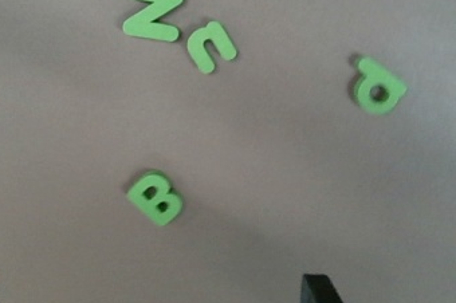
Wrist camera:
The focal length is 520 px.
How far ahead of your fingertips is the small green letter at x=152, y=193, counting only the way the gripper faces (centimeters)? ~16 cm.
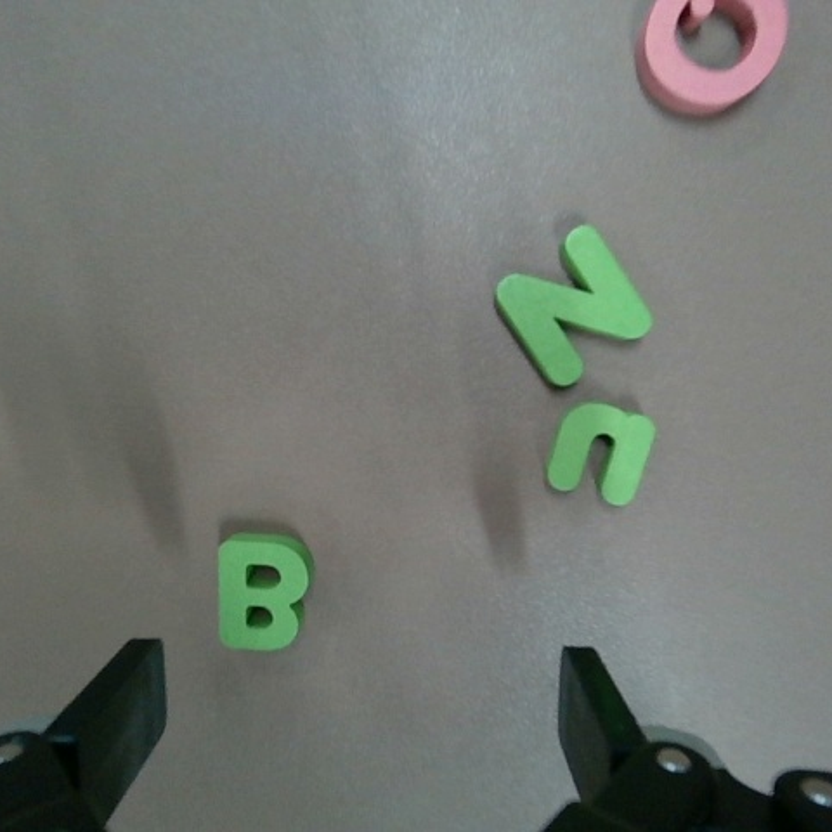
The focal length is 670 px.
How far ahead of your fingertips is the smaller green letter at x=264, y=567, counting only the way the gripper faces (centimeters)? ~3 cm.
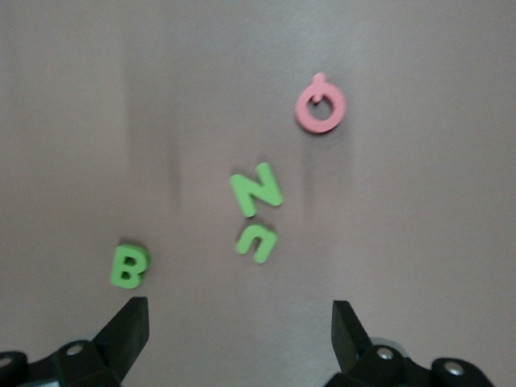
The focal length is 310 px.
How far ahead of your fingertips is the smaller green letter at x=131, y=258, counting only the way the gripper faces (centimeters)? ~8 cm.
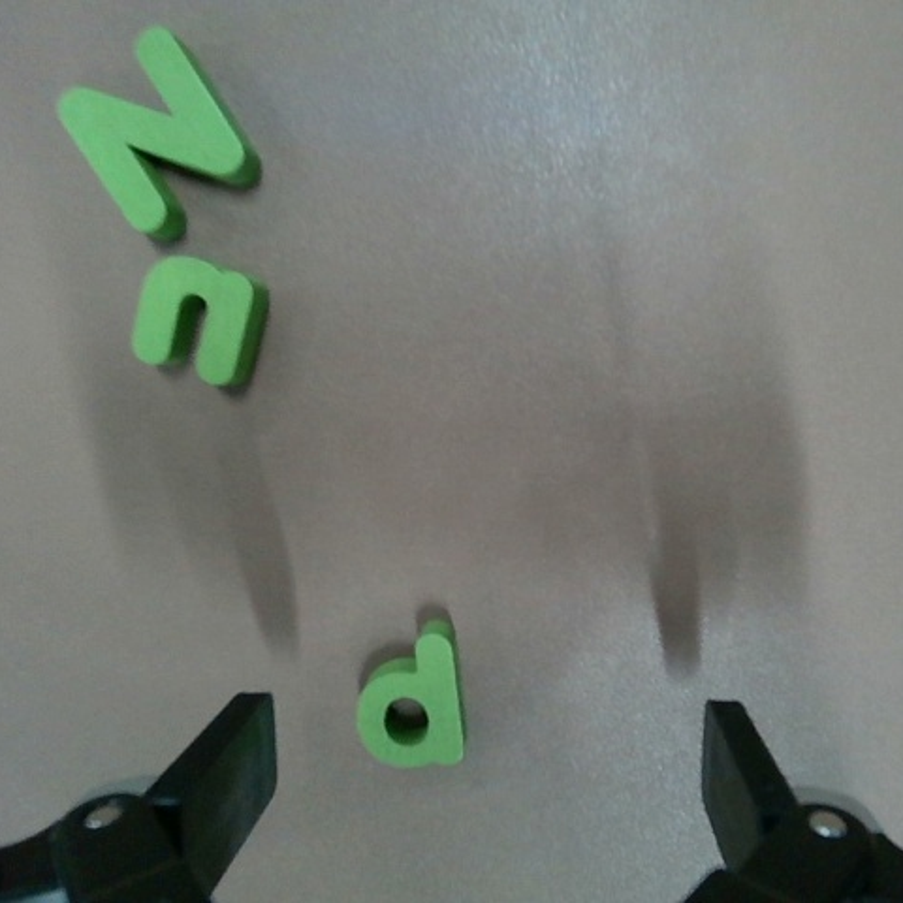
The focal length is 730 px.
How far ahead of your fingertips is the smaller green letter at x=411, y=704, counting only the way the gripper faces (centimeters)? ~1 cm.
